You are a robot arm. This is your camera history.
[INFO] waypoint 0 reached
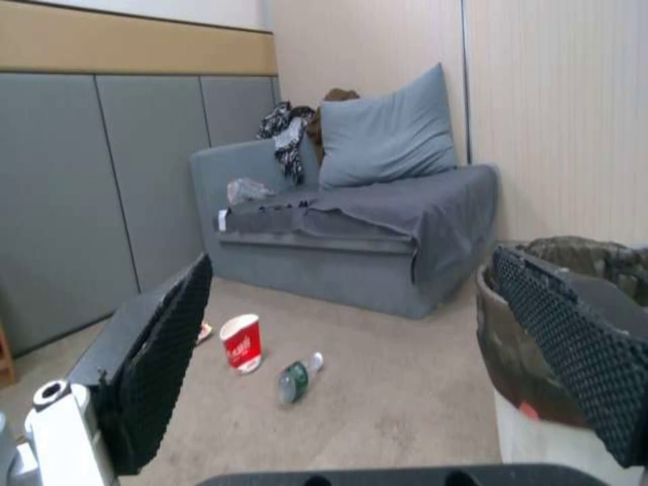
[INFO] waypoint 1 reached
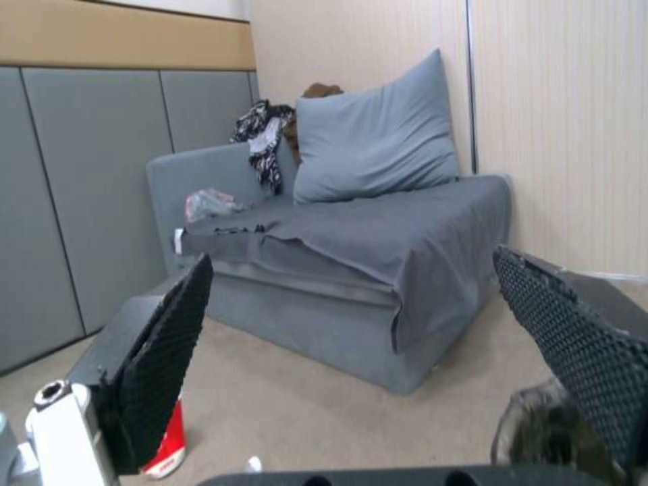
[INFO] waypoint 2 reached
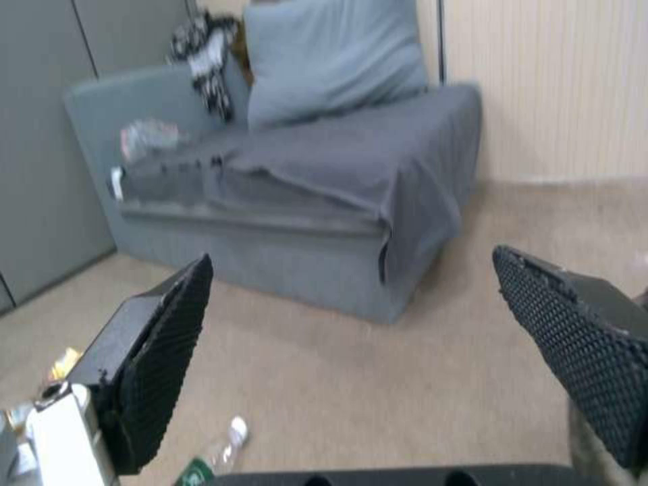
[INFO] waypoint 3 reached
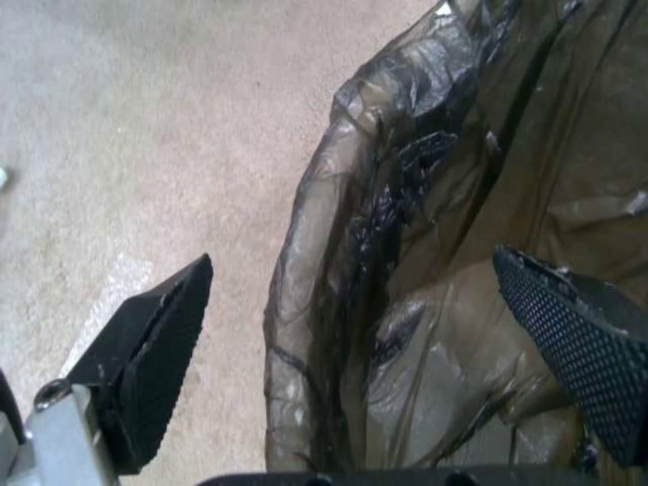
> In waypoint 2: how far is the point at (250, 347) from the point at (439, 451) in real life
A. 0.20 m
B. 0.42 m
B
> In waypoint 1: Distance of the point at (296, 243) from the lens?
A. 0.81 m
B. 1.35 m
A
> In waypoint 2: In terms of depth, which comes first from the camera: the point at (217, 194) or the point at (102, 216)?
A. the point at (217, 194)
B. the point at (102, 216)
A
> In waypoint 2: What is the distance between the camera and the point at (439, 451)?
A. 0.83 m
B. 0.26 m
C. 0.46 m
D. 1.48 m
C
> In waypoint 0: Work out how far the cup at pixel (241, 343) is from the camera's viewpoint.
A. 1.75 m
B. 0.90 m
B
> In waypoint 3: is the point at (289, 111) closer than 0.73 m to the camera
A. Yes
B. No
A
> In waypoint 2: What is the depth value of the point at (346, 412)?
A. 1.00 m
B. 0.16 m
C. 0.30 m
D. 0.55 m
D
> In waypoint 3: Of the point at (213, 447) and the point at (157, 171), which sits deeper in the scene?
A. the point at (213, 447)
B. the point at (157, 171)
B
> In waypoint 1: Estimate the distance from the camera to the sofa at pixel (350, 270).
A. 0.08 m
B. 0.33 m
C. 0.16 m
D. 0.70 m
D
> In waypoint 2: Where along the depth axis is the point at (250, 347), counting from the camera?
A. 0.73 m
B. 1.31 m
A
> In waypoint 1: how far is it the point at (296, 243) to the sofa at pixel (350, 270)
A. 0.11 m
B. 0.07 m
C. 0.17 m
C
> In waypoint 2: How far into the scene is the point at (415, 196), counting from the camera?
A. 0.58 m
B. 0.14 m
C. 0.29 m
A
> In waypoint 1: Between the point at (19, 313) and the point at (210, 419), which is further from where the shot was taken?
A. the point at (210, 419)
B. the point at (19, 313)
B
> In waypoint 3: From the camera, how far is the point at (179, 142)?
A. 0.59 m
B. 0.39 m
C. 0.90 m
B
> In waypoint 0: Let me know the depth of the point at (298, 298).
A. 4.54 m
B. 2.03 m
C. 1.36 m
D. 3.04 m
C
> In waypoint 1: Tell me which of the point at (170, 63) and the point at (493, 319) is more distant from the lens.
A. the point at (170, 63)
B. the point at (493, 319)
A
